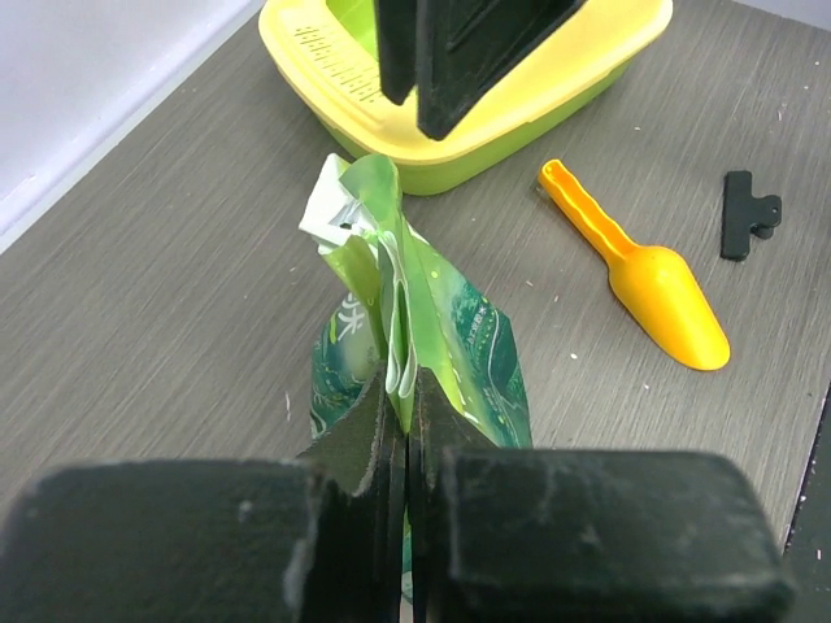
Is the orange scoop handle at [561, 184] narrow enough to fit between fingers that open to 1.3 centimetres? (yes/no)
Answer: No
To bring the orange scoop handle at [561, 184] to the green pouch at [394, 295], should the robot move it toward the left or the right side of the image?
Answer: left
i need to know: does the orange scoop handle at [561, 184] go farther from the camera or closer to the camera when it's moved to the green pouch at [394, 295]?
Answer: closer
Direction in the image for moving the orange scoop handle at [561, 184] to the green pouch at [394, 295]? Answer up or down.
Answer: down
